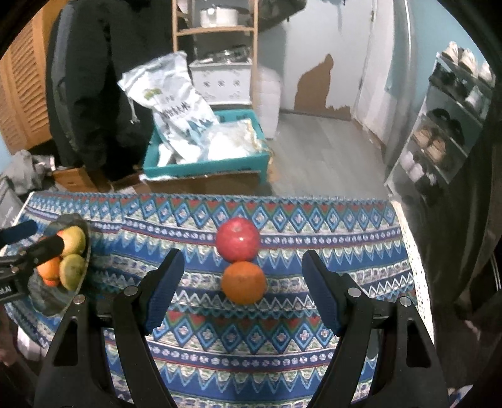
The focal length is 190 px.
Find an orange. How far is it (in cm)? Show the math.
Location: (243, 283)
Edge pixels: (220, 283), (267, 283)
Size in the image = 267 − 220 = 47 px
Physical size ≈ 6.4 cm
Depth = focal length × physical size ÷ size in the image = 190 × 6.4 ÷ 47 = 25.9 cm
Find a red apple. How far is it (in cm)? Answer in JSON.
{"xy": [238, 239], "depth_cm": 27.0}
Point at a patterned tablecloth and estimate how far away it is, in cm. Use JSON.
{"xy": [282, 345], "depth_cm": 22.0}
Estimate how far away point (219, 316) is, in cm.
25.2
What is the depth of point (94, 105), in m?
0.407
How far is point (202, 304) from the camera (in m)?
0.262
